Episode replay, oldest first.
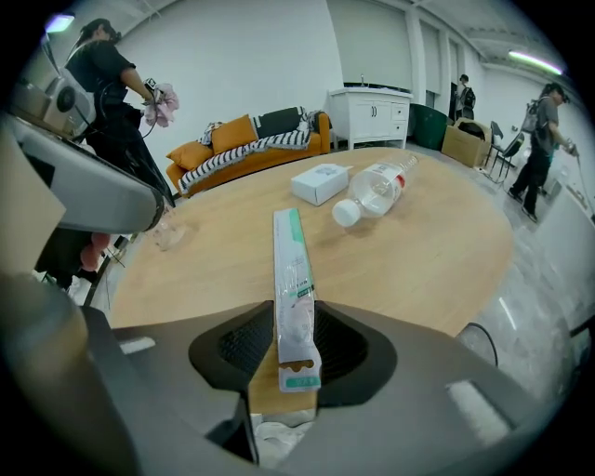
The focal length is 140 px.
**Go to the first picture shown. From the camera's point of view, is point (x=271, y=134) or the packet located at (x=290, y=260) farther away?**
point (x=271, y=134)

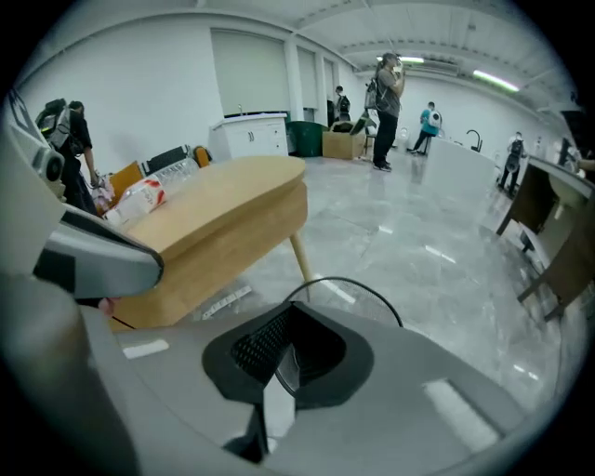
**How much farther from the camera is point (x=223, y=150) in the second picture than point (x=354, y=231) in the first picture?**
1.398 meters

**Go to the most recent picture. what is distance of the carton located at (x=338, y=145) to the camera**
2.125 meters

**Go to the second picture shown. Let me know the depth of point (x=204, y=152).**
1.151 meters

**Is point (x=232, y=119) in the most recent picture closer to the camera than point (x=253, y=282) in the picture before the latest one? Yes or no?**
no

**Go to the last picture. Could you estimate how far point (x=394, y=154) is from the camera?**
2.691 meters

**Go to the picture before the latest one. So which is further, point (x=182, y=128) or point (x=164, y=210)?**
point (x=182, y=128)

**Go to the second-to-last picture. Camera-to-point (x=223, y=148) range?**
1.373 meters

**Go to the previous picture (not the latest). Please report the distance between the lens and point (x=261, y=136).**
1.499 meters

